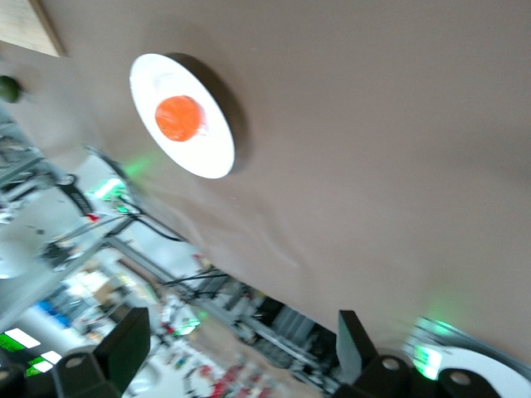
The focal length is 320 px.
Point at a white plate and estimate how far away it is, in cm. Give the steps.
Position in the image: (158, 78)
Edge pixels: (138, 58), (225, 174)
Apparent span = sqrt((225 - 138)^2 + (174 - 58)^2) = 145 px
Physical span: about 21.9 cm
Depth = focal length * physical span / apparent span = 320 * 21.9 / 145 = 48.3 cm
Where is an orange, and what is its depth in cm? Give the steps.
Position in the image: (177, 115)
Edge pixels: (159, 128), (200, 107)
Apparent span = sqrt((200 - 159)^2 + (128 - 107)^2) = 46 px
Physical span: about 7.2 cm
Depth = focal length * physical span / apparent span = 320 * 7.2 / 46 = 50.1 cm
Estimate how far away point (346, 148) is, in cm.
40.3
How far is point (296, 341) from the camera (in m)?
1.321
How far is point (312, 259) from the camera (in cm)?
61.4
